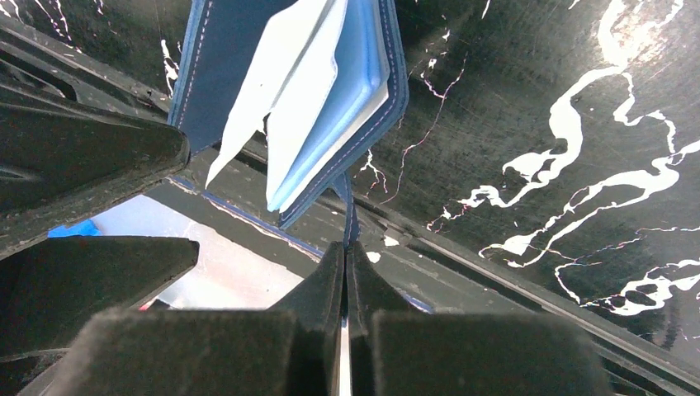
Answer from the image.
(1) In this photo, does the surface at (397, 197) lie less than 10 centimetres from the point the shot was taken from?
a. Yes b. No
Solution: b. No
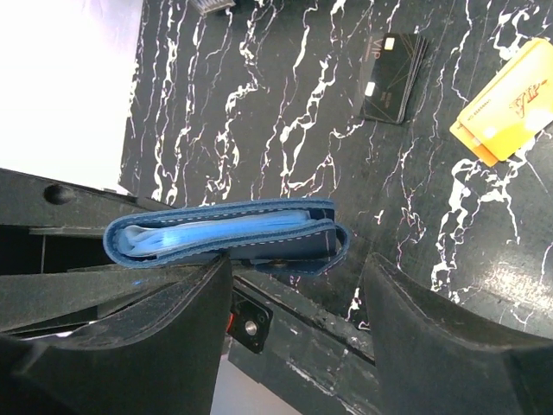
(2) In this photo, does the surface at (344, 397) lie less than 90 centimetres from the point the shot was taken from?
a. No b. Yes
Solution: b. Yes
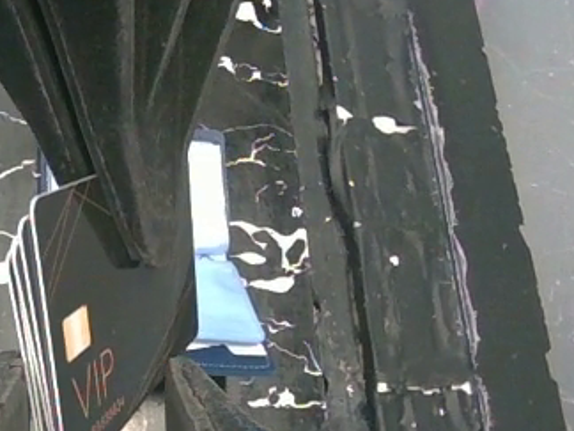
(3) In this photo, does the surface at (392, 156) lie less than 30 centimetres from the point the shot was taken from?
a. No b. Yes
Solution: a. No
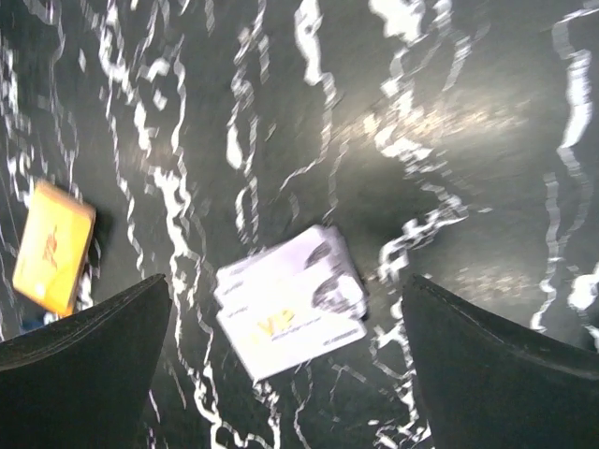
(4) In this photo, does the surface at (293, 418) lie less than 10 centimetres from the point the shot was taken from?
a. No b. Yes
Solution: a. No
